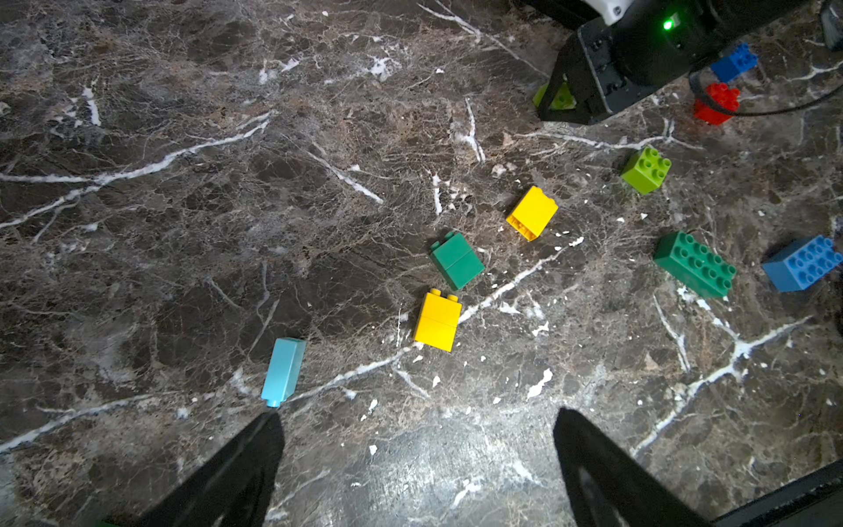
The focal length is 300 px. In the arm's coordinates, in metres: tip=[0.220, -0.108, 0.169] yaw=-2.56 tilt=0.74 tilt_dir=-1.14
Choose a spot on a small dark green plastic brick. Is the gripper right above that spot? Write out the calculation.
Small dark green plastic brick: pixel (683, 257)
Where the gripper would land: (388, 372)
Gap right in the image ≈ 0.278 m
Gap up in the image ≈ 0.096 m
Image right, in the arm's axes = (cos(yaw), sin(yaw)) = (cos(-2.56), sin(-2.56)) = (-0.836, -0.549)
Image up, in the arm's axes = (-sin(yaw), cos(yaw)) = (0.549, -0.836)
Move = gap right × image right + gap up × image up = 0.278 × (-0.836, -0.549) + 0.096 × (0.549, -0.836) = (-0.180, -0.233) m
Goal = tip + move = (0.220, -0.108) + (-0.180, -0.233) = (0.040, -0.341) m
Distance to move = √((-0.180)² + (-0.233)²) = 0.294 m
Lined up (within 0.02 m)? 0.294 ≥ 0.02, so no
